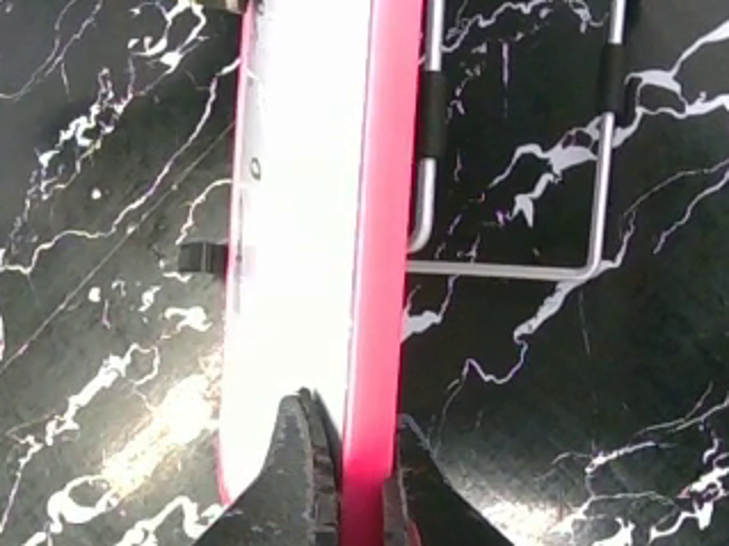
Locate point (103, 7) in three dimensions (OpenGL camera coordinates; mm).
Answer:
(-128, 130, -448)

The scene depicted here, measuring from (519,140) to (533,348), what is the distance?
85 millimetres

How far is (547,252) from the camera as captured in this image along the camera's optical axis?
0.358 meters

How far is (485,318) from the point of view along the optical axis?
362mm

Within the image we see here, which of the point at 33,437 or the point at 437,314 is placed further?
the point at 33,437

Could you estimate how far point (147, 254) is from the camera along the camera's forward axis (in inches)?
16.54

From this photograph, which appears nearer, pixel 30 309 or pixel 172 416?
pixel 172 416

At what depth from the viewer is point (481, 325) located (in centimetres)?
36.3

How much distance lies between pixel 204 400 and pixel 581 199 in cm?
18.5

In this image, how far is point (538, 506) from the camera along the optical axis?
34.5 cm

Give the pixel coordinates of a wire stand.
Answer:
[549, 76]

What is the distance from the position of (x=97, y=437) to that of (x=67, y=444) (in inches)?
0.66

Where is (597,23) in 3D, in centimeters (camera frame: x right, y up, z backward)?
(9.4, 10.0, -36.4)

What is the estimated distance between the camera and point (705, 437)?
0.329 m

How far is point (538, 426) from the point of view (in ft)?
1.147

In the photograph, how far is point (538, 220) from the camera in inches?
14.22

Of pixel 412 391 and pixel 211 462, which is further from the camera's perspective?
pixel 211 462

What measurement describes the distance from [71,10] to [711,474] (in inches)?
14.44
